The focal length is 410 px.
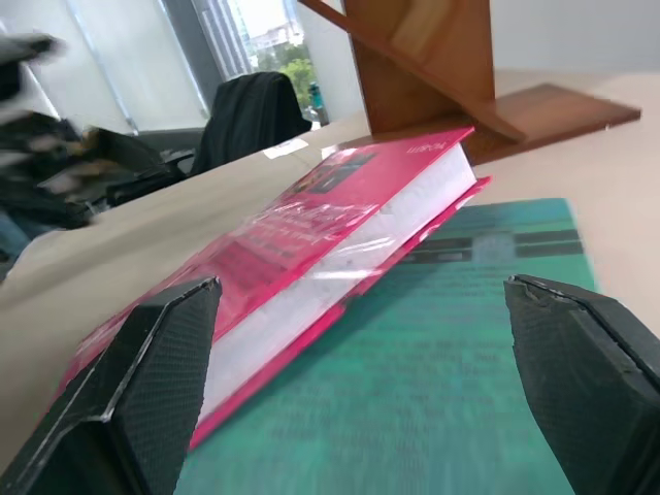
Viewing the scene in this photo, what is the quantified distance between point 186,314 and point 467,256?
7.63 inches

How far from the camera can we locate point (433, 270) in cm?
23.6

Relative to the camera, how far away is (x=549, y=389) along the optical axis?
0.078 m

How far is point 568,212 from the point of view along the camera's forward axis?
0.821 ft

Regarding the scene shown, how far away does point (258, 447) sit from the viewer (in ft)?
0.552

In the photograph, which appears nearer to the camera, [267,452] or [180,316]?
[180,316]

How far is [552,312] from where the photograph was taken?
7.9 centimetres

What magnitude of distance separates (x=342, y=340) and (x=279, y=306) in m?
0.046

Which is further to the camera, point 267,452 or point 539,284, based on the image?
point 267,452

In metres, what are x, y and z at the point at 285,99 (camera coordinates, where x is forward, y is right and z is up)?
(1.064, -0.103, 0.386)

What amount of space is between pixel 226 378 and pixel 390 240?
102mm

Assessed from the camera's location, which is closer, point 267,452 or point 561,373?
point 561,373

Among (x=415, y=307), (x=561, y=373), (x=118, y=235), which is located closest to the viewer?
(x=561, y=373)

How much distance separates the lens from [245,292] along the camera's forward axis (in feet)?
0.577

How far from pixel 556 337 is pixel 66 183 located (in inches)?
11.34

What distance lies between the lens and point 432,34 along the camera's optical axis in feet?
1.447

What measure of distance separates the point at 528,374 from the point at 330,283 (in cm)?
11.2

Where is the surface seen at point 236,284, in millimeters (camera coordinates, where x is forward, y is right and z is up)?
(185, -40, -17)

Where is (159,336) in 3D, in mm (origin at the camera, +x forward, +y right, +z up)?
(69, -28, -15)

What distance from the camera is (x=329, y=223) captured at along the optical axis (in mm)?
200

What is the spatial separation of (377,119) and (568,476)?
458 millimetres

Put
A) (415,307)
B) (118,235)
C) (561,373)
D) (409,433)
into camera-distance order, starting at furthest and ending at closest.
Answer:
(118,235) → (415,307) → (409,433) → (561,373)

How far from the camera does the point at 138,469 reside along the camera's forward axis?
61mm
